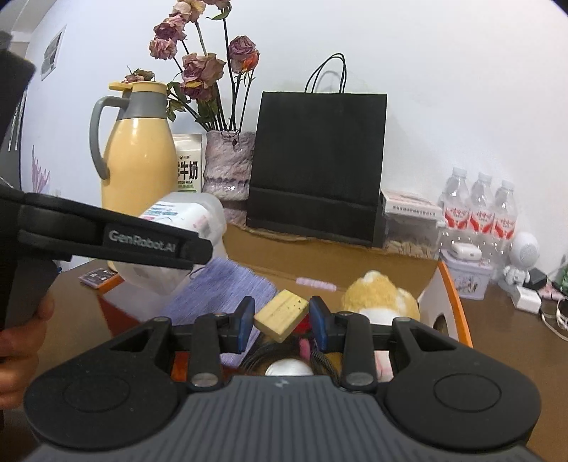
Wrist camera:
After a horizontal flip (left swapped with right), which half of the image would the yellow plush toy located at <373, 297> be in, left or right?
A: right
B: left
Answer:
B: left
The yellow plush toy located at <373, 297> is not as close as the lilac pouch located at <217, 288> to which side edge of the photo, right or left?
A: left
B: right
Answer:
A: left
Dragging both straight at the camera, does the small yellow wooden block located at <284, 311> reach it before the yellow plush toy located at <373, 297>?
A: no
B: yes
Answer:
B: yes
